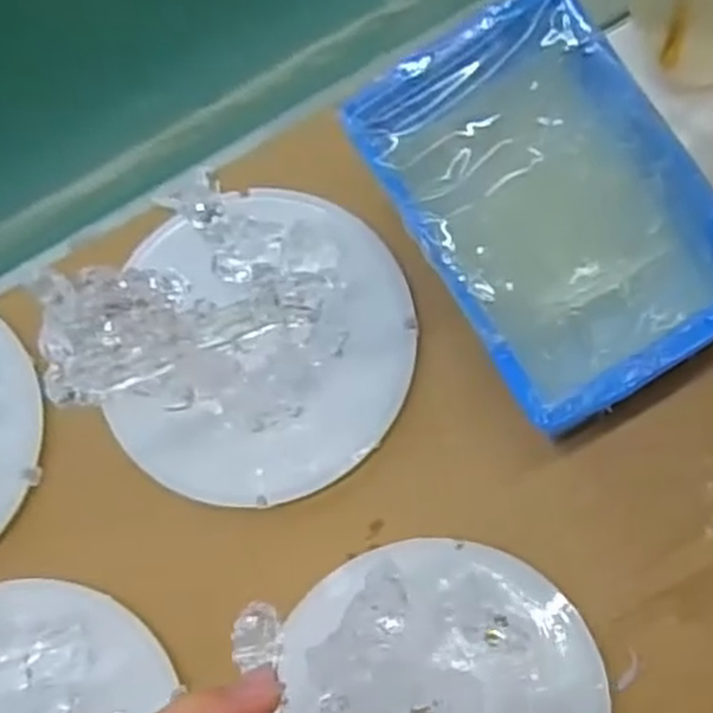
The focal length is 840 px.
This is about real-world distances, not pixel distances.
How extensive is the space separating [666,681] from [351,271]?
20.5cm

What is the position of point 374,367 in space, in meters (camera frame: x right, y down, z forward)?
(0.008, 0.006, 0.350)

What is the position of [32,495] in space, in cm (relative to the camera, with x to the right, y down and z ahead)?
(-13.1, 6.0, 37.7)

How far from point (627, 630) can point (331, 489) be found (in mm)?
131

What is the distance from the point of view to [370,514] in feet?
1.122

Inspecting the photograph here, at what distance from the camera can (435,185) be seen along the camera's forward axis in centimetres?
31.4

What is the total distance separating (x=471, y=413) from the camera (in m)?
0.342

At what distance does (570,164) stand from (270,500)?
171 mm

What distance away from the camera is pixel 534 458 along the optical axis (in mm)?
331

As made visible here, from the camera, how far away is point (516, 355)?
0.952 feet

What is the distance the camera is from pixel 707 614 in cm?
29.4

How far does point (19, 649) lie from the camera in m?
0.341

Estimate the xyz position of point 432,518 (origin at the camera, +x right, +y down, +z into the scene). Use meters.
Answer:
(0.030, 0.065, 0.336)

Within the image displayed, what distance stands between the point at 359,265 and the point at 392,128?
0.058m

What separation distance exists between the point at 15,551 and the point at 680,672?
0.272 meters

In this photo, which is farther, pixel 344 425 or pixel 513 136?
pixel 344 425

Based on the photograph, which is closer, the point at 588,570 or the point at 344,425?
the point at 588,570

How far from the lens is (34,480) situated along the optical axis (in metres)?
0.379

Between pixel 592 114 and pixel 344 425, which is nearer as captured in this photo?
pixel 592 114

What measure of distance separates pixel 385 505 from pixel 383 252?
0.340ft

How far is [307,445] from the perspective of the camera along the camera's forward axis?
13.74 inches
